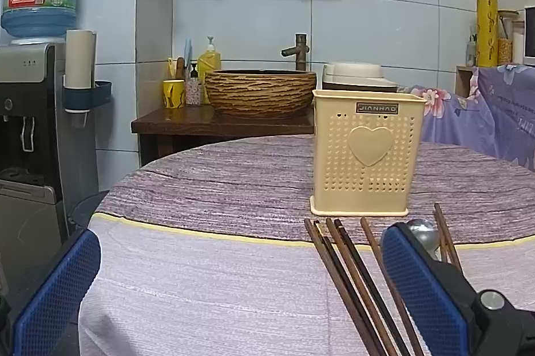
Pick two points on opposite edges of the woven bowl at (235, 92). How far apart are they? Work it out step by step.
True span ≈ 14.7 cm
Opposite edges: (260, 70), (260, 118)
Span in pixels = 118 - 70 = 48 px
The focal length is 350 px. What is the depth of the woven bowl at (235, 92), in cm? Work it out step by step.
Distance = focal length * true span / span in pixels = 350 * 14.7 / 48 = 107.2 cm
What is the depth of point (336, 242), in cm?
36.5
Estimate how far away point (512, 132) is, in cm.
92.9
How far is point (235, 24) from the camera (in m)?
1.45
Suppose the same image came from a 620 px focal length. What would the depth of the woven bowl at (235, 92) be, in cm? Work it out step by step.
Distance = focal length * true span / span in pixels = 620 * 14.7 / 48 = 189.9 cm
